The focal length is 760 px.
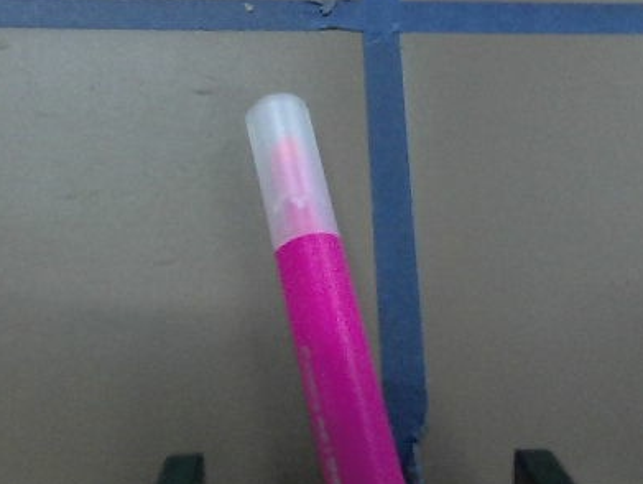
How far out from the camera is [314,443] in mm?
162

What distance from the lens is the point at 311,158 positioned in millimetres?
180

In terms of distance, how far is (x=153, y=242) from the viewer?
18.2 centimetres

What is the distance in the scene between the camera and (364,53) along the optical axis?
20.1cm

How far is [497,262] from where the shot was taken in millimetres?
185

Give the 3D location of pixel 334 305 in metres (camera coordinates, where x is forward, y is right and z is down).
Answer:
(0.164, 0.003, 0.014)

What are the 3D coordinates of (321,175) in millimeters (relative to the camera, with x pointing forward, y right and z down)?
(179, 0, -16)

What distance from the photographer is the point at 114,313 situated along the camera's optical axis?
0.176 m

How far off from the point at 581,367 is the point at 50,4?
0.162m

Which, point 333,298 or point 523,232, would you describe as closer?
point 333,298

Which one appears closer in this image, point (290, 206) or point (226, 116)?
point (290, 206)

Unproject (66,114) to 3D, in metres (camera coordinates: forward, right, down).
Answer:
(0.191, -0.064, -0.032)

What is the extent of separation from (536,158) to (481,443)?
0.236 feet

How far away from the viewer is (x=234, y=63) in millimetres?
198

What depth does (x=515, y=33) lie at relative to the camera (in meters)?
0.206

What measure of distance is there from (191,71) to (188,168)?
2.7 centimetres

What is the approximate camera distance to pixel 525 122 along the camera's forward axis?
0.648 feet

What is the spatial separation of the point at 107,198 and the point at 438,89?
0.089 meters

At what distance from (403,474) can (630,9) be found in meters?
0.139

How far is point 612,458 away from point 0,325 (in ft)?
0.461
